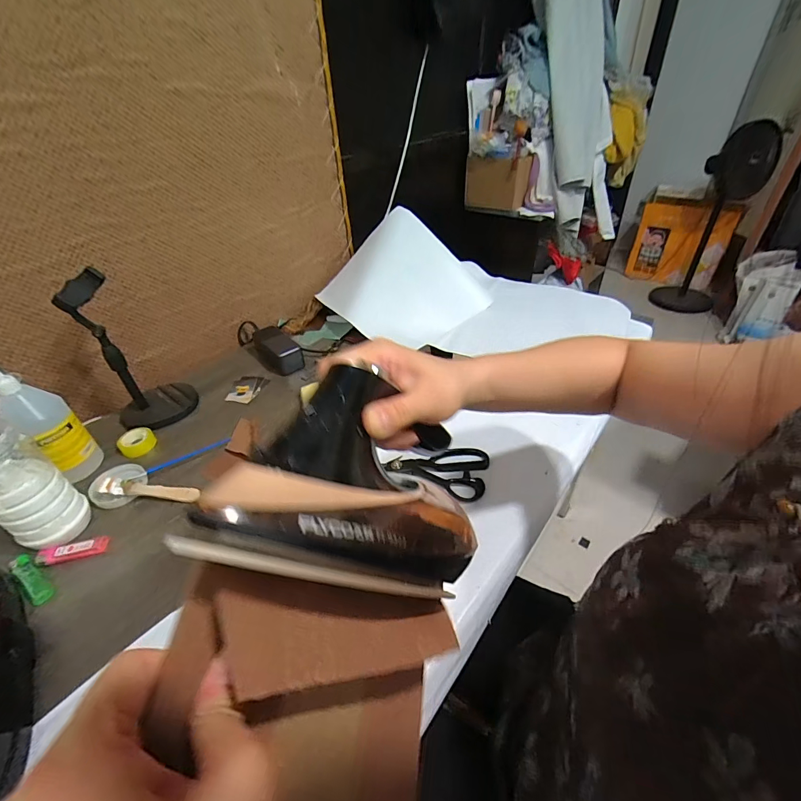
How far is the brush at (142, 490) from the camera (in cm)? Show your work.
Edge pixels: (100, 484), (199, 497)
True span across the line of sight ≈ 14.1 cm
Apparent span = √((199 - 100)² + (497 - 484)²) = 100 px
Focal length ≈ 390 px
Distance from the camera = focal length · true span / apparent span = 390 · 14.1 / 100 = 55.0 cm
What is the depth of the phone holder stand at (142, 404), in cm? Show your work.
Edge pixels: (64, 283), (176, 423)
True span across the line of sight ≈ 29.3 cm
Apparent span = √((176 - 64)² + (423 - 283)²) = 179 px
Distance from the camera = focal length · true span / apparent span = 390 · 29.3 / 179 = 63.8 cm
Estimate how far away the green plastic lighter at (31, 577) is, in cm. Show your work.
Edge pixels: (18, 556), (46, 603)
True span across the line of sight ≈ 6.6 cm
Apparent span = √((46 - 18)² + (603 - 556)²) = 55 px
Distance from the camera = focal length · true span / apparent span = 390 · 6.6 / 55 = 46.8 cm
